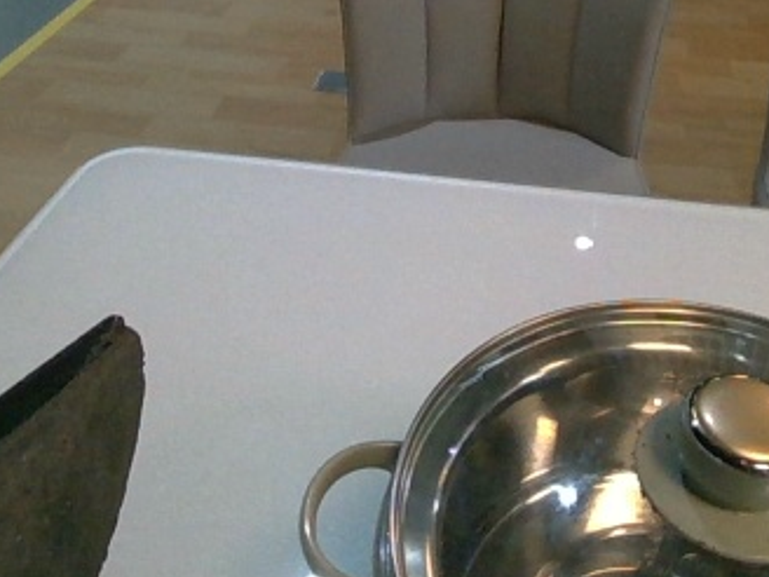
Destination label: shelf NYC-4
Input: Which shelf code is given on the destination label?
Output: The destination label gives the shelf code NYC-4.
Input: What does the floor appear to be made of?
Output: Wood or wood-look planks
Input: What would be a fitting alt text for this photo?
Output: A shiny lidded pot sits on a pale table with an upholstered chair behind it.
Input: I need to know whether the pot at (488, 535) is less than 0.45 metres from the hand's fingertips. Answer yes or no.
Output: Yes.
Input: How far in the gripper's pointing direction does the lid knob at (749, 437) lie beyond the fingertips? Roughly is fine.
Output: 0.15 metres.
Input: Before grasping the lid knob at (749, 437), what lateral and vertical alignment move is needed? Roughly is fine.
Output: 0.10 metres right, 0.17 metres down.
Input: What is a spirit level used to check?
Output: A spirit level is used to check whether a surface is perfectly horizontal or vertical.
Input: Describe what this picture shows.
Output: A shiny metal pot with a see-through lid stands on a white table, with a dark gripper finger at the left and a beige-brown chair on a wood-look floor beyond.
